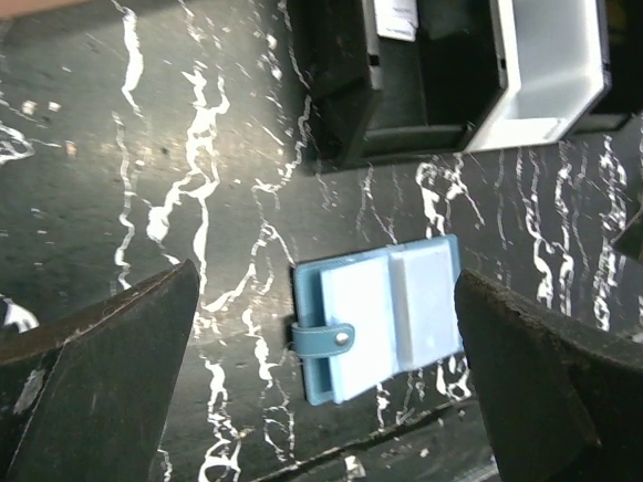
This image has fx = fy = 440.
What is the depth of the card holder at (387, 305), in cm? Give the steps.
Actual size: about 10.1 cm
Opposite edges: (365, 251), (389, 378)
Apparent size = sqrt((389 - 365)^2 + (378 - 251)^2) = 129 px
Depth = focal length * actual size / apparent size = 440 * 10.1 / 129 = 34.4 cm
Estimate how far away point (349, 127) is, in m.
0.28
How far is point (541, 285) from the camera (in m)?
0.45
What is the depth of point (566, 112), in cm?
38.5
